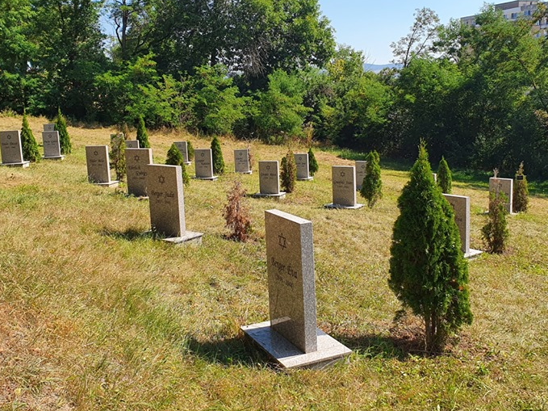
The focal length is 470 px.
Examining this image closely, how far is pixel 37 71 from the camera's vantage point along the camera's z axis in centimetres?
3141

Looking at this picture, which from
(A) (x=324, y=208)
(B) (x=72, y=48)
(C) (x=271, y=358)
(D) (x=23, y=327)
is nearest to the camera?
(D) (x=23, y=327)

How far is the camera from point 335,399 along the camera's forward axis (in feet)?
11.6

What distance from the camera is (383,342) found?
4.77m

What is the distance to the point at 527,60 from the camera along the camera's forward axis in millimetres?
24960

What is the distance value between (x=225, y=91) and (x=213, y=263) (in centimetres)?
2441

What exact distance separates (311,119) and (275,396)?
31698 millimetres

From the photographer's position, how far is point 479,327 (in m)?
5.34

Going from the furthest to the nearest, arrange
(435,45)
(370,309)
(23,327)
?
(435,45) > (370,309) > (23,327)

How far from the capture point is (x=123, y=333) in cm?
385

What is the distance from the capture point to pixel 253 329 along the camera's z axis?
461cm

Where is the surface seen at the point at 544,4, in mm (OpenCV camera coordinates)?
(14052, -10488, 25078)

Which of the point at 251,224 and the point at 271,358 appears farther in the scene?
the point at 251,224

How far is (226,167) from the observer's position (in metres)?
18.6

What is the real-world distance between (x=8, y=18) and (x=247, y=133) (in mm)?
16535

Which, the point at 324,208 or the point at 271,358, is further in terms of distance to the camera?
the point at 324,208

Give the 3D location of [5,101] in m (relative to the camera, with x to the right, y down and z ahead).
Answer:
(-17.22, -6.67, 29.40)

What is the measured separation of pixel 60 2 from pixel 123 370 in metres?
34.9

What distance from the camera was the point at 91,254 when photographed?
5.51m

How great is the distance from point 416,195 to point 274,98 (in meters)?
26.9

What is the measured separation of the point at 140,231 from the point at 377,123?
25880mm

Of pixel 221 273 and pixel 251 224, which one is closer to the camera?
pixel 221 273

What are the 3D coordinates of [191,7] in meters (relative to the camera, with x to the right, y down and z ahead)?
(-5.93, -14.21, 33.39)
